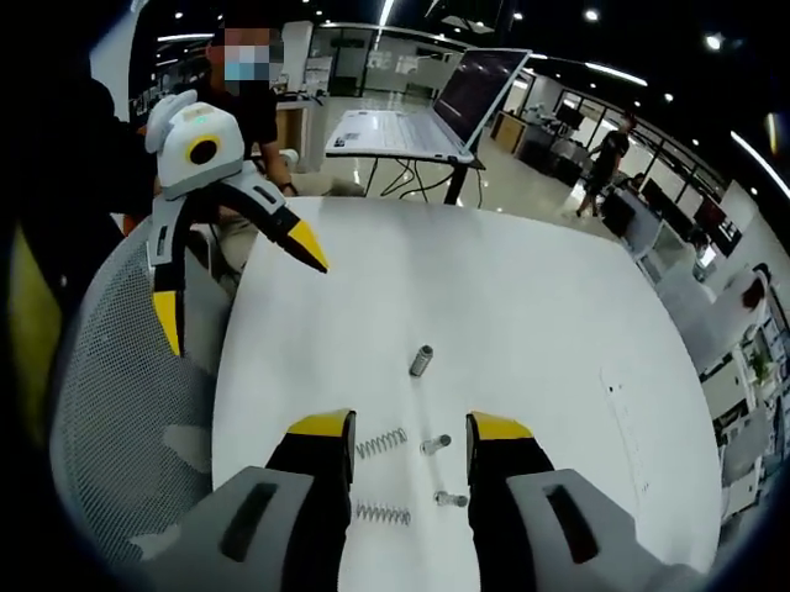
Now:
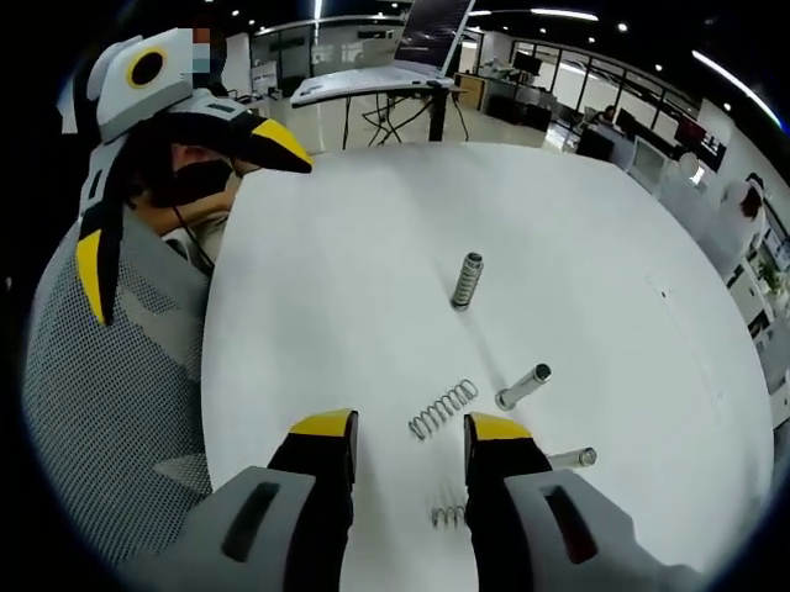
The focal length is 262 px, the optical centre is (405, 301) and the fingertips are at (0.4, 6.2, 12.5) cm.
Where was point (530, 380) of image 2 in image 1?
[438, 442]
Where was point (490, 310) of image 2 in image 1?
[437, 382]
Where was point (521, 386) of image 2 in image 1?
[436, 443]
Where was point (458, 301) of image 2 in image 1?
[414, 371]
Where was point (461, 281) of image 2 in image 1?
[416, 360]
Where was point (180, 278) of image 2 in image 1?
[210, 296]
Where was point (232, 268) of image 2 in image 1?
[252, 298]
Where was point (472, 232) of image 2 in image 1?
[446, 310]
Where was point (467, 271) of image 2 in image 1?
[419, 358]
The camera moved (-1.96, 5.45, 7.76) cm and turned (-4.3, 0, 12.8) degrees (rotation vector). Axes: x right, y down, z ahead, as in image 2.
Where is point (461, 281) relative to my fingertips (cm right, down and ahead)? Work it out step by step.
In image 1: (416, 360)
Lens distortion: small
Without the rotation = (416, 360) rotated by (4.3, 0, -12.8) degrees = (426, 336)
Shift in y = 336 - 281 = 55 px
Pixels from centre = 336 - 301 = 35 px
Depth = (focal length × move down - pixels from centre × move ahead) / shift = (262 × 5.45 - 35 × 7.76) / 55 = (1427.9 - 271.6) / 55 = 1156.3 / 55 = 21.0 cm
Right of the camera = (x - centre x) × depth / focal length = (461 - 405) × 21.0 / 262 = 4.5 cm
Down from the camera = (y - centre y) × depth / focal length = (281 - 301) × 21.0 / 262 = -1.6 cm
From the fingertips = (right, down, depth) - fingertips = (4.5, -1.6, 21.0) - (0.4, 6.2, 12.5) = (4.1, -7.8, 8.5) cm
If I closed now, would that point be between the fingertips? no
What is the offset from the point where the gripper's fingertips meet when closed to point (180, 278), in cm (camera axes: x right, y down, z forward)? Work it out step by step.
In image 1: (210, 296)
Lens distortion: too large to triangulate
Estimated depth ≈ 19.8 cm
Right of the camera ≈ -23.5 cm
Down from the camera ≈ -2.4 cm
From the fingertips = (right, down, depth) - fingertips = (-23.5, -2.4, 19.8) - (0.4, 6.2, 12.5) = (-23.9, -8.6, 7.3) cm
If I closed now, would that point be between the fingertips? no
